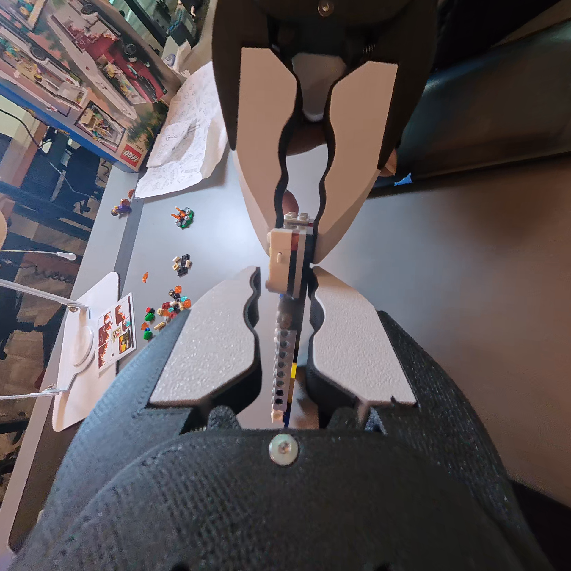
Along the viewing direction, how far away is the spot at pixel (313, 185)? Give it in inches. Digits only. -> 10.4
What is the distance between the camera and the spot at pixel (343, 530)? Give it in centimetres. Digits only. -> 4.0
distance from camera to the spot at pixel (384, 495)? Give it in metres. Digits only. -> 0.044
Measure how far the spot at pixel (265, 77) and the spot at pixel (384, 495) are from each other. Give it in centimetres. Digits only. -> 14.8
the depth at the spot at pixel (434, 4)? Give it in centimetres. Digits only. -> 9.6
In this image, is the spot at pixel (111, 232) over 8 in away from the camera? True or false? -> true
